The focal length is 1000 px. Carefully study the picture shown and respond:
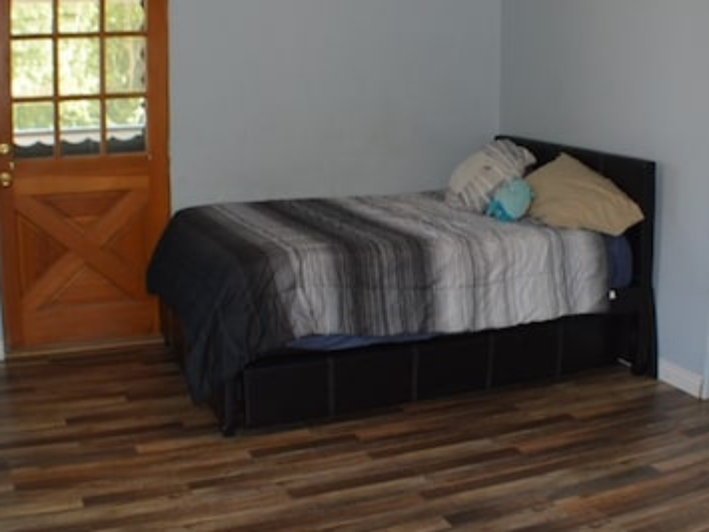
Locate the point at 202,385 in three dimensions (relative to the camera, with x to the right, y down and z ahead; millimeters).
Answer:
(-631, 493, 4227)

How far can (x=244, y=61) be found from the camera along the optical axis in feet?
18.0

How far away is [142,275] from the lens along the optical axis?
5.55 metres

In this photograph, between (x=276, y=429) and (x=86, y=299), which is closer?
(x=276, y=429)

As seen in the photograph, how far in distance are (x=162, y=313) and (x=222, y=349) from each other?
4.71ft

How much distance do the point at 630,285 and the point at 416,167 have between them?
164 cm

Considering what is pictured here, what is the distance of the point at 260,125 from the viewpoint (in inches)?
221

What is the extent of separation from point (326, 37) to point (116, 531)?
3122 mm

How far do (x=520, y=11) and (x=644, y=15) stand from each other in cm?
112

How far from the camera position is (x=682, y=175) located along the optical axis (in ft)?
15.3

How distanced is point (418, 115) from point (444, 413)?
2.09 meters

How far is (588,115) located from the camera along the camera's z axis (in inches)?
208

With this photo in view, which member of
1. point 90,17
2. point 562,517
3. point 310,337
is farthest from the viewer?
point 90,17

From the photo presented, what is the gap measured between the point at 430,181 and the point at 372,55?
84 cm

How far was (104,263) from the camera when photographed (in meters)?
5.48

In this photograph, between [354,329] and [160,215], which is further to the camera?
[160,215]

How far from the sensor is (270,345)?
416 centimetres

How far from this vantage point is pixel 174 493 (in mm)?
3809

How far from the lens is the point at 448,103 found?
5980 mm

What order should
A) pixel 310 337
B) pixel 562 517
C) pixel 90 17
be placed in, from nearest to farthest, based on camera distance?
pixel 562 517 < pixel 310 337 < pixel 90 17

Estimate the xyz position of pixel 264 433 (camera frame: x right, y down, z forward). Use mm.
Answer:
(-382, 710, 4331)

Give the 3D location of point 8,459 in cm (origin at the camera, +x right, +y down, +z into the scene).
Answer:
(-139, 77, 411)
